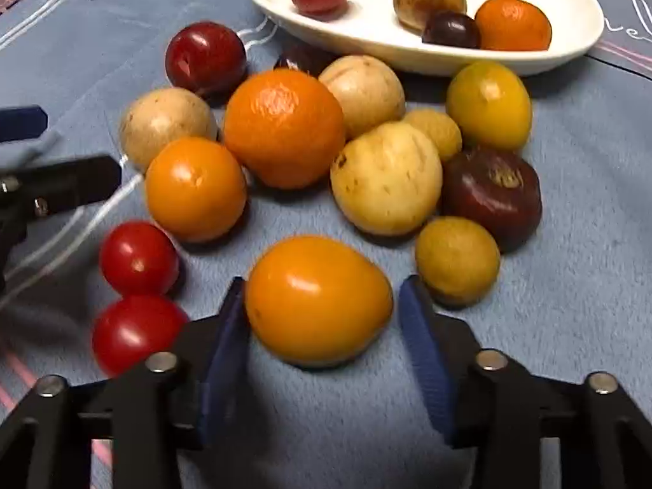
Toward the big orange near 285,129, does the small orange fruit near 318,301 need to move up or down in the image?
up

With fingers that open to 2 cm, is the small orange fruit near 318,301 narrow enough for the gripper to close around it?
no

